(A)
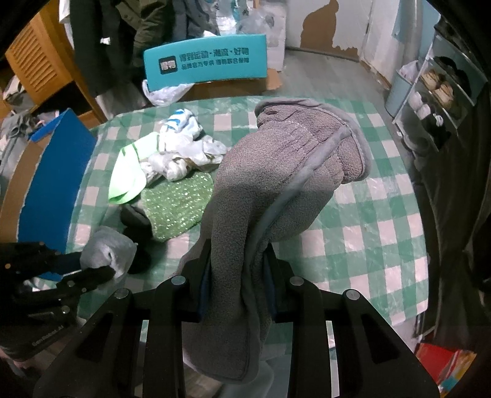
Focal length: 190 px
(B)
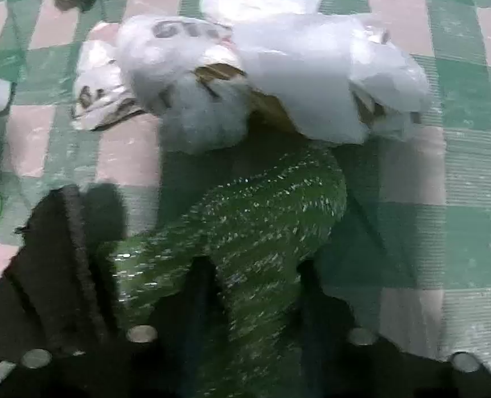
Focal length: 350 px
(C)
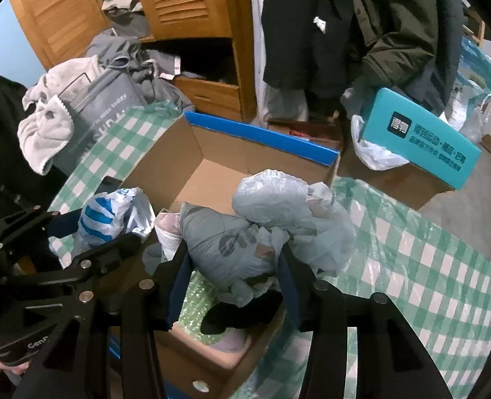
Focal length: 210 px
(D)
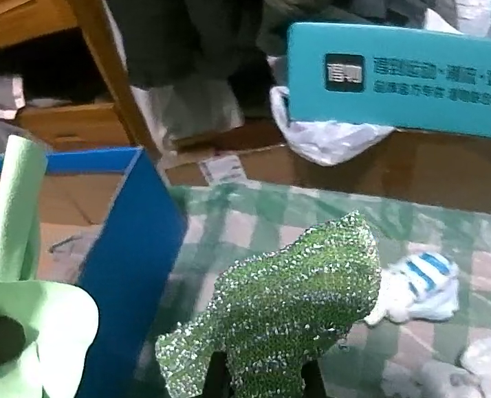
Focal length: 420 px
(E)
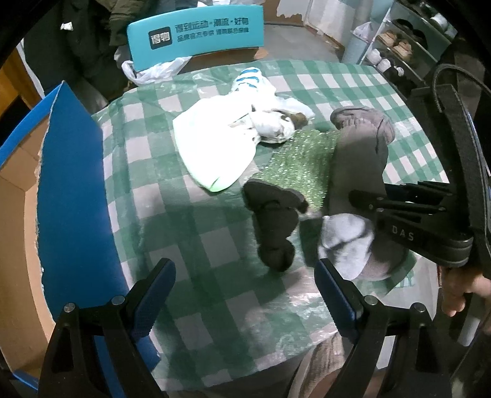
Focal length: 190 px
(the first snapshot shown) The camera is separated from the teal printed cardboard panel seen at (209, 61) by 40.8 cm.
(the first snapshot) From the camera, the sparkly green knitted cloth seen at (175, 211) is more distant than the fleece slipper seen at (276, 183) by 14.4 cm.
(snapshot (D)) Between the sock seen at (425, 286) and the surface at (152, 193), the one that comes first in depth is the sock seen at (425, 286).
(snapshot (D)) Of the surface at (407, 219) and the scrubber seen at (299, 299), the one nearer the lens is the scrubber seen at (299, 299).
